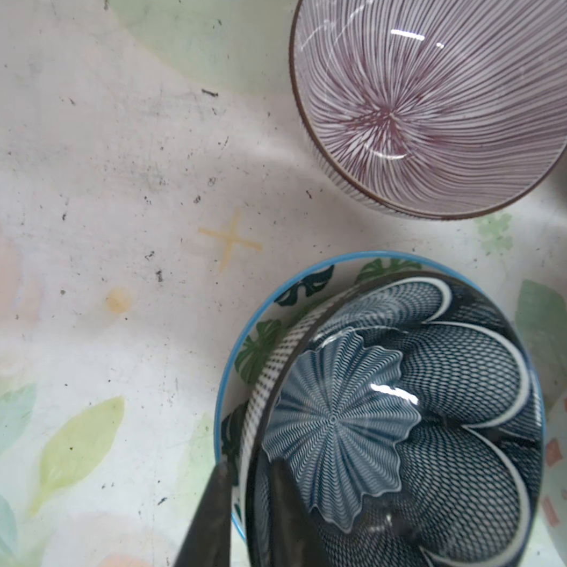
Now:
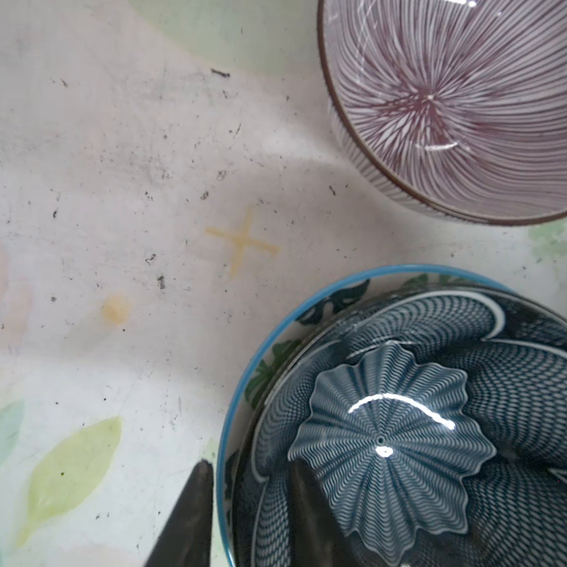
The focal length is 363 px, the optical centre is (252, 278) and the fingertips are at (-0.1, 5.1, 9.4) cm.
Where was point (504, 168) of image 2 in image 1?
[451, 174]
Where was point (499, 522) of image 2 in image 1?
[425, 475]
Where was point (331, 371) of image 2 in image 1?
[300, 357]
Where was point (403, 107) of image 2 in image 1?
[368, 123]
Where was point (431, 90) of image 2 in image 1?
[391, 108]
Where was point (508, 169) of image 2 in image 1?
[454, 174]
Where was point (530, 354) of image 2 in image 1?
[458, 333]
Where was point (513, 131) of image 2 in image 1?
[459, 143]
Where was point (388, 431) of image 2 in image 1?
[338, 410]
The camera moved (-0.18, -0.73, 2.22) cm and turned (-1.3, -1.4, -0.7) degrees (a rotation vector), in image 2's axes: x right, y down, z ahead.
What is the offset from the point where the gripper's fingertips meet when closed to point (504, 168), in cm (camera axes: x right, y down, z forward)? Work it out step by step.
In image 1: (451, 174)
Lens distortion: small
With the camera's turn undone = (451, 174) rotated by (1.3, 1.4, 0.7) degrees = (465, 166)
Shift in x = 465 − 504 = -39 px
Pixels from centre = 465 − 252 = 213 px
Depth = (focal length × move right − pixels from centre × move ahead) / shift = (363 × (-0.18) − 213 × 2.22) / (-39) = (-65.34 − 472.86) / (-39) = -538.2 / (-39) = 13.8 cm
Right of the camera ≈ 9.6 cm
Down from the camera ≈ -3.9 cm
Offset = (right, down, depth) − fingertips = (9.6, -3.9, 13.8) − (-0.1, 5.1, 9.4) = (9.7, -9.0, 4.4) cm
Between the fingers? no
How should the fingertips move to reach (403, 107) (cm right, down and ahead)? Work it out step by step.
In image 1: (368, 123)
Lens distortion: small
With the camera's turn undone = (368, 123) rotated by (1.3, 1.4, 0.7) degrees = (381, 113)
Shift in x = 381 − 403 = -22 px
Pixels from centre = 381 − 252 = 129 px
Depth = (focal length × move right − pixels from centre × move ahead) / shift = (363 × (-0.18) − 129 × 2.22) / (-22) = (-65.34 − 286.38) / (-22) = -351.72 / (-22) = 16.0 cm
Right of the camera ≈ 6.7 cm
Down from the camera ≈ -7.0 cm
Offset = (right, down, depth) − fingertips = (6.7, -7.0, 16.0) − (-0.1, 5.1, 9.4) = (6.8, -12.1, 6.6) cm
Between the fingers? no
